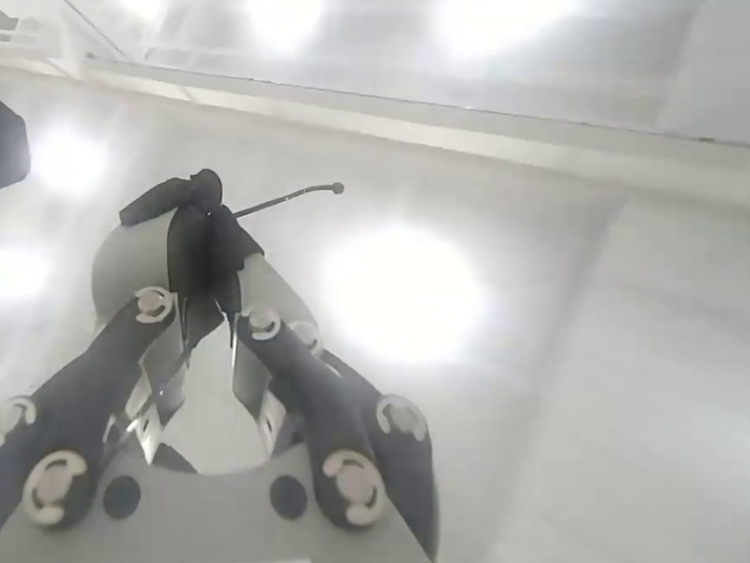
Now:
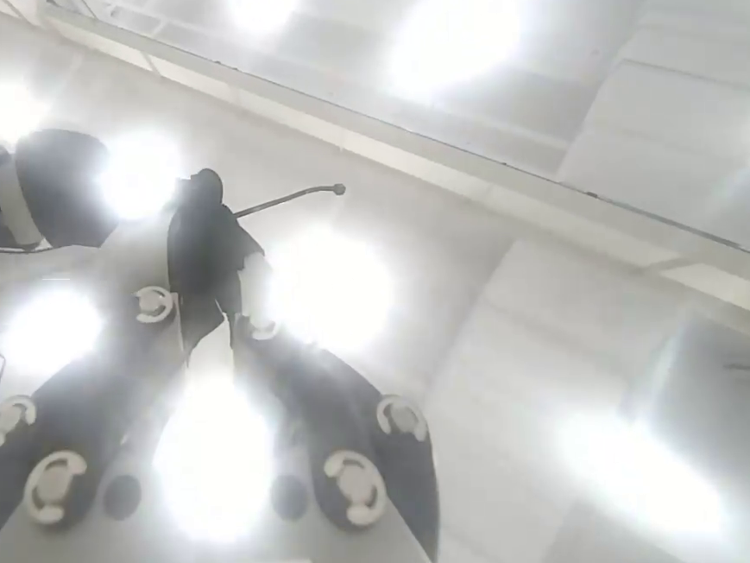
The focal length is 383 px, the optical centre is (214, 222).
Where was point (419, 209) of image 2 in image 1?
[494, 190]
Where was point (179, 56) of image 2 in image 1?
[212, 81]
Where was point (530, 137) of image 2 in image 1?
[616, 89]
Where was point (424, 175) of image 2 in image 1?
[493, 153]
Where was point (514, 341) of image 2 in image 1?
[644, 325]
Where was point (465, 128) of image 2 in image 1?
[533, 93]
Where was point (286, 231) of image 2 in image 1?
[347, 235]
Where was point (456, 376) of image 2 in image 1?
[575, 372]
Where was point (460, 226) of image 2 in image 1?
[548, 202]
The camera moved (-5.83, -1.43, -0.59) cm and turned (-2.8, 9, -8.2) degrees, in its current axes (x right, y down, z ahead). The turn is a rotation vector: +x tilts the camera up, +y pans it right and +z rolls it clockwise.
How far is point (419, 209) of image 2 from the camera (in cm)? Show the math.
In image 1: (494, 190)
Lens distortion: small
With the camera's turn undone = (494, 190) rotated by (2.8, -9, 8.2) degrees = (414, 208)
Parallax in x = 414 − 419 = -5 px, too small to triangulate
Depth by eye ≈ 415.9 cm
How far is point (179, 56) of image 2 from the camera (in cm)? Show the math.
In image 1: (212, 81)
Lens distortion: small
With the camera's turn undone = (212, 81) rotated by (2.8, -9, 8.2) degrees = (173, 55)
Parallax in x = 173 − 179 = -6 px, too small to triangulate
Depth by eye ≈ 424.1 cm
